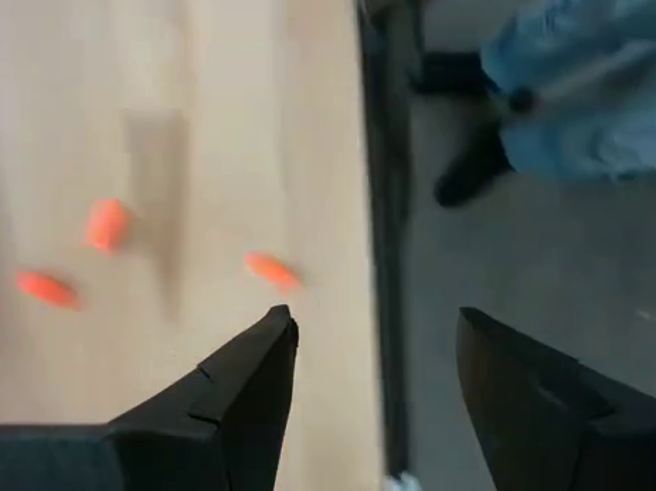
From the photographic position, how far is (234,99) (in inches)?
10.18

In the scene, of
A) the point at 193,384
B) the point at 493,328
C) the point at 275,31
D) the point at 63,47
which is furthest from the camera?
the point at 275,31

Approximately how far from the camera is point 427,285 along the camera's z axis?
11.99 inches

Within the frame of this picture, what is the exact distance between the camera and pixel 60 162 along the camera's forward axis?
23.9 cm

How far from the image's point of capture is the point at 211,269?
0.264 m

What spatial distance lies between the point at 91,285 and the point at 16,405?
0.075m

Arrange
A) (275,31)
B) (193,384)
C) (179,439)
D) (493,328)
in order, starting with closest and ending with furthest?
1. (179,439)
2. (193,384)
3. (493,328)
4. (275,31)

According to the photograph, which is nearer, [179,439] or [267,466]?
[179,439]

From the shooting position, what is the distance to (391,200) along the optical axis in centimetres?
28.8

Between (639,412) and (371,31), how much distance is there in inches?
10.13

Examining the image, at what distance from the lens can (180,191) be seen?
256 millimetres

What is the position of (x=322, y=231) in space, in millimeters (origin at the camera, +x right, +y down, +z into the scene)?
(-3, -8, 279)

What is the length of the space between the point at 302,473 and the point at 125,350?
0.441 ft

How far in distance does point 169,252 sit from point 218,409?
0.211 metres

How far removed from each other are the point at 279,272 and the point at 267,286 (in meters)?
0.011

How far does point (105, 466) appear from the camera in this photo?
0.115 ft

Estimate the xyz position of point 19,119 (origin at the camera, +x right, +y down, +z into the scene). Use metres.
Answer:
(-0.155, -0.063, 0.232)

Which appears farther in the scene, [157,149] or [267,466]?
[157,149]

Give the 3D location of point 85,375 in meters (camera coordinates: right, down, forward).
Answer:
(-0.133, 0.072, 0.251)

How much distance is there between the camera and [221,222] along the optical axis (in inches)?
10.35

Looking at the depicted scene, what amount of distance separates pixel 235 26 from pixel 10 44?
11.1 centimetres

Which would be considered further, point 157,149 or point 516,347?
point 157,149

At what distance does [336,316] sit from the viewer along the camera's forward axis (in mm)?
286
